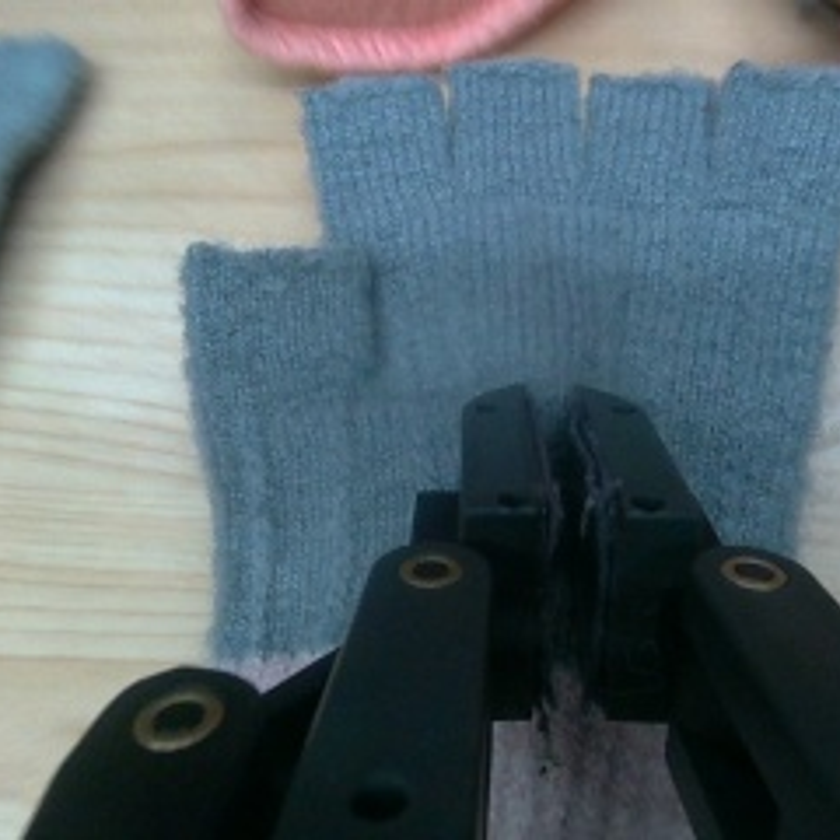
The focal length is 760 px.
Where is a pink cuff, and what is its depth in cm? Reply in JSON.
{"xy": [341, 36], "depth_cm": 16.5}
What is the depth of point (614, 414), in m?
0.092
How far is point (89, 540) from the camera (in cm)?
14.5
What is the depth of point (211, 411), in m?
0.105
